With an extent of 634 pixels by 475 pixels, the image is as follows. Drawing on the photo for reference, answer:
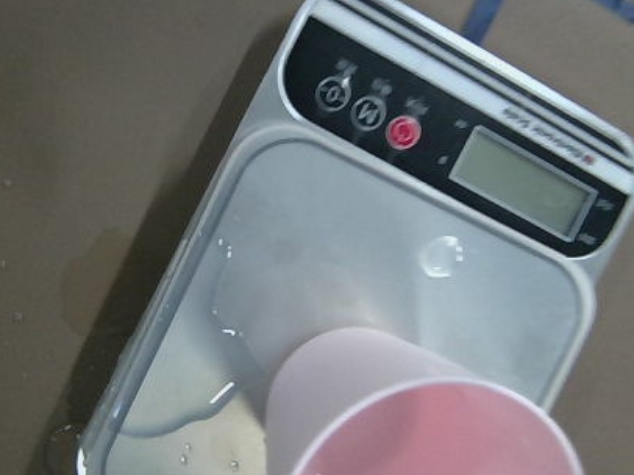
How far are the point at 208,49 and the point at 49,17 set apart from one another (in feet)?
0.19

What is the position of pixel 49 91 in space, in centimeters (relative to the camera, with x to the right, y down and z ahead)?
(-9.5, -5.2, 25.1)

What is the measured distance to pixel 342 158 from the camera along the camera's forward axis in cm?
24.2

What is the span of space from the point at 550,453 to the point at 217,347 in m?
0.11

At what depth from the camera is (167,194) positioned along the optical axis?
26.4 cm

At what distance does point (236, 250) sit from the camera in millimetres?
244

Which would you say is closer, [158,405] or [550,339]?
[158,405]

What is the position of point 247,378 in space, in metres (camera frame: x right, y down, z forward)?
(-0.024, 0.049, 0.253)

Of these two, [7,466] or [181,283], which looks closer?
[181,283]

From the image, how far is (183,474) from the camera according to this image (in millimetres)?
253

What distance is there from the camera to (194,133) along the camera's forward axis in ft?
0.86

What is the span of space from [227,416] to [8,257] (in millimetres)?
96

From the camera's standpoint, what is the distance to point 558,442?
213 mm

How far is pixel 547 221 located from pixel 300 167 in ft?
0.32

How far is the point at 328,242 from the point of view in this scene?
0.817 feet

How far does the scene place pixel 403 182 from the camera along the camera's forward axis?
249 mm

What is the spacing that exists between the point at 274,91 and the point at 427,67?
0.181 feet

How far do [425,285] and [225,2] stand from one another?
0.12 metres

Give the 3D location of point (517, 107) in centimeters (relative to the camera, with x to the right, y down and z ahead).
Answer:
(7.3, -4.7, 26.5)

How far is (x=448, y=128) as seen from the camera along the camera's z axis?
0.26 m
